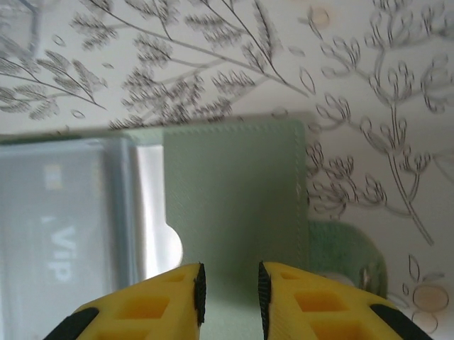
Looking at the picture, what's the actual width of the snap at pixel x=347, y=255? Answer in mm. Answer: I'd say 20 mm.
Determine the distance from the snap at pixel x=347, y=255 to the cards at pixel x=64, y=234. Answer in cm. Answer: They're about 12.4 cm apart.
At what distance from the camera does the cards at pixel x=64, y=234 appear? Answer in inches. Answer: Approximately 4.9 in.
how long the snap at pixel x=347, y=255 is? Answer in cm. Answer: Somewhere around 3.2 cm.
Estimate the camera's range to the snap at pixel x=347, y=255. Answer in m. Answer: Looks like 0.113 m.
